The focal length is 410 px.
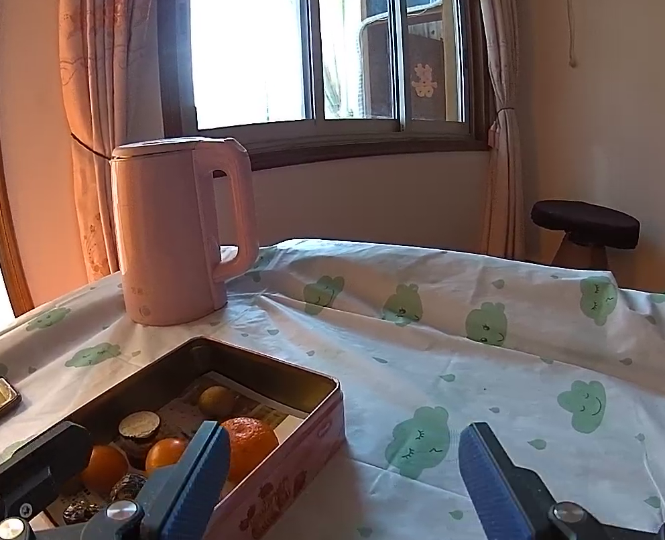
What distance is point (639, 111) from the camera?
1.738m

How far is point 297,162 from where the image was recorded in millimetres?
1434

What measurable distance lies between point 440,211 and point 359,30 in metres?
0.988

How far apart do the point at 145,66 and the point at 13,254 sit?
0.623m

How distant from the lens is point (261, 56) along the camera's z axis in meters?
1.357

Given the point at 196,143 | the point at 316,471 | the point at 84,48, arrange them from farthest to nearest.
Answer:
the point at 84,48
the point at 196,143
the point at 316,471

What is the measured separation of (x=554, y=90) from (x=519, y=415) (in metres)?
2.502

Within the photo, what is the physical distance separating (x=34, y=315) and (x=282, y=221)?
1056 millimetres

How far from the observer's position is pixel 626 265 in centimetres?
203.3

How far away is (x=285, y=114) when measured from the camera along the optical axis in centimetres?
148.7

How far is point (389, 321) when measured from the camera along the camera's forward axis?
0.421 meters

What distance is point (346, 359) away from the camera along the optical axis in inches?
14.58

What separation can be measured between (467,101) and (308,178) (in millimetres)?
1228

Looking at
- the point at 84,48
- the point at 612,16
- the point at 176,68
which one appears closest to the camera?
the point at 84,48

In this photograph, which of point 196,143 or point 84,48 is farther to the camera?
point 84,48

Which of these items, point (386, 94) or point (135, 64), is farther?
point (386, 94)

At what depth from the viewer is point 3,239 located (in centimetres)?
84.7

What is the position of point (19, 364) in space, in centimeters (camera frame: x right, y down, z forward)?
(-37.1, 9.7, 37.2)

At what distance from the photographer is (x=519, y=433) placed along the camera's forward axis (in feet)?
0.869

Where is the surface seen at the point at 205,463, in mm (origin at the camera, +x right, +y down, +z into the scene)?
(-33, 49, 94)

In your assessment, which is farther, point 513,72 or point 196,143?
point 513,72

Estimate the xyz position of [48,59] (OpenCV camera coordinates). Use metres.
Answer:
(-0.740, -0.583, 0.788)

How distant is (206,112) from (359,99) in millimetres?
731
